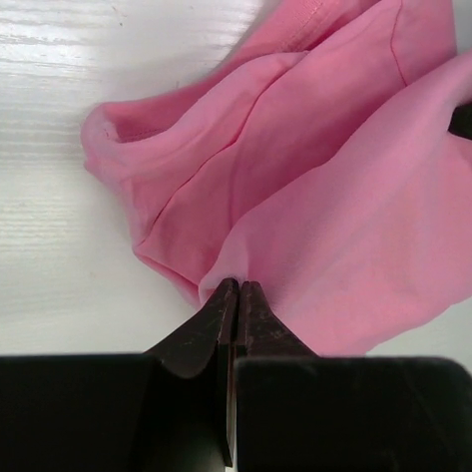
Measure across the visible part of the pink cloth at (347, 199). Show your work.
True size ~ 21.2 cm
Endpoints: (253, 33), (419, 325)
Apparent size = sqrt((419 - 253)**2 + (325 - 33)**2) = 336 px
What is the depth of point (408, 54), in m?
0.219
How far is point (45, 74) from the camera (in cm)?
18.3
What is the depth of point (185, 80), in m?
0.202
